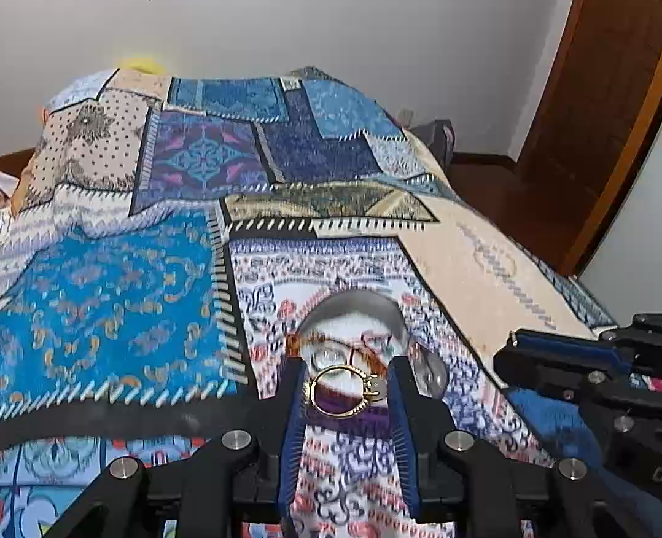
Q: Tell me the distance from the camera to the spot at (327, 486).
A: 183 mm
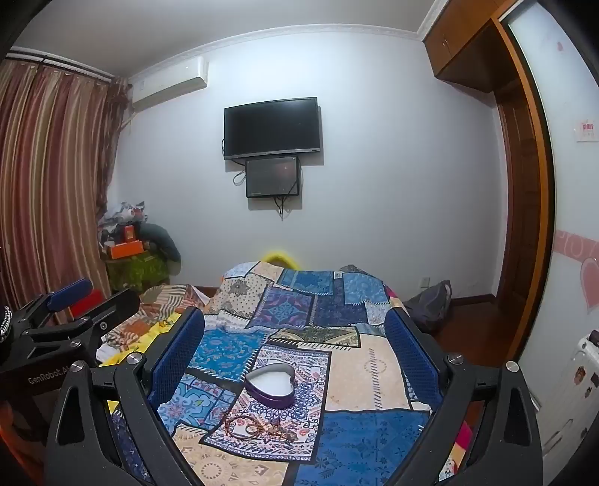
Q: Tell me the distance from the camera to the spot at (326, 206).
A: 1676 mm
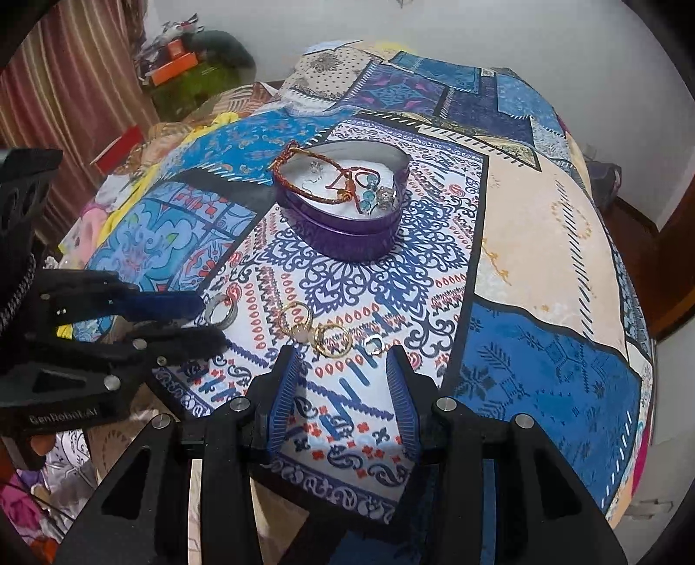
Q: Tell me the distance from the camera to the spot at (205, 80).
A: 1082 mm
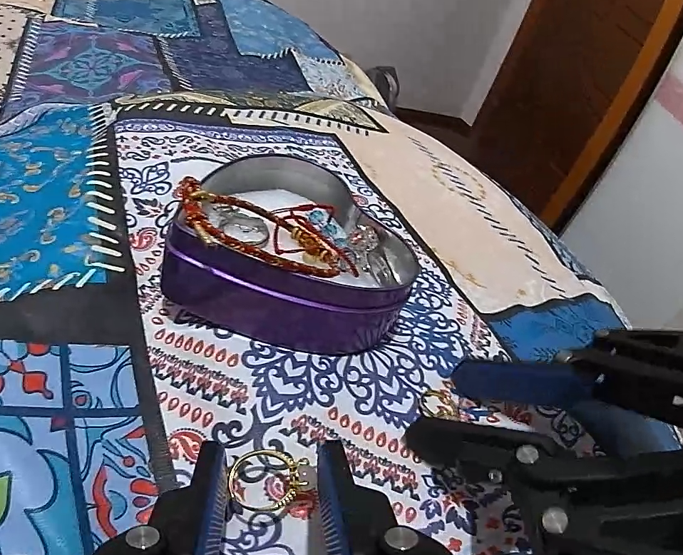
Q: Tell me the distance from the camera to the spot at (239, 32).
A: 650 mm
